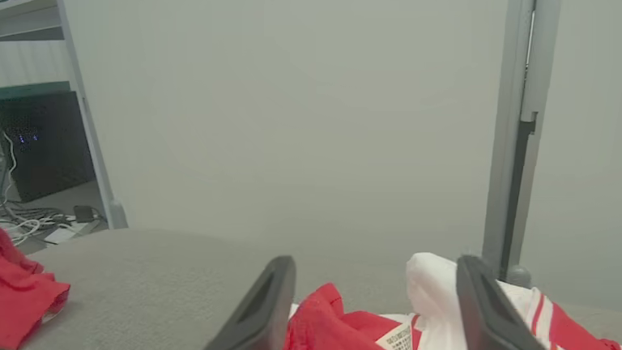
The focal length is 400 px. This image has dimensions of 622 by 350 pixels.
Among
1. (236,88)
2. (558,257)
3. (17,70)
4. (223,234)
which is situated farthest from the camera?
(17,70)

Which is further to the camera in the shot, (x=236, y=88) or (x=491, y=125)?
(x=236, y=88)

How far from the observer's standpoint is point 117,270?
1.513 feet

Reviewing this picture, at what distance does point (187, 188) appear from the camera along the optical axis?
988 mm

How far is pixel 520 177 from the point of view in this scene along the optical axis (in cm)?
61.8

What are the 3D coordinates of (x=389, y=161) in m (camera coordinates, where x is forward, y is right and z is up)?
(0.715, 0.139, 0.024)

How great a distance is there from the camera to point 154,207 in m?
1.067

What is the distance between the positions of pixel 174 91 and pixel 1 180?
132.5cm

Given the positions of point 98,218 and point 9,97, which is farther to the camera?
point 9,97

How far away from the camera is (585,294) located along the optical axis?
58.0 cm

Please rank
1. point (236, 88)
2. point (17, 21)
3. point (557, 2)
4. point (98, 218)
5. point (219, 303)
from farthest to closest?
point (98, 218)
point (17, 21)
point (236, 88)
point (557, 2)
point (219, 303)

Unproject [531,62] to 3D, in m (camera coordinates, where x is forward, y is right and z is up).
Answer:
(0.568, 0.320, 0.165)

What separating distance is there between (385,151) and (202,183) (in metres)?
0.452

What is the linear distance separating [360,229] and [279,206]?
0.626 feet

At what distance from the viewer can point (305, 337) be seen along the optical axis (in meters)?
0.211

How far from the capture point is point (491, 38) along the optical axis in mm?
589

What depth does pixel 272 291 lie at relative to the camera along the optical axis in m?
0.092

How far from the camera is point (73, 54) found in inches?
41.32

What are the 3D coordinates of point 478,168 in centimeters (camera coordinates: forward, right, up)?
(63.6, 27.4, 1.3)

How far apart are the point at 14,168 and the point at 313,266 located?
183.5cm

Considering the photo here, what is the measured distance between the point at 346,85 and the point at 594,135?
1.321ft

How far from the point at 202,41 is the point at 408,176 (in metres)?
0.484

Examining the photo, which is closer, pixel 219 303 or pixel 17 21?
pixel 219 303
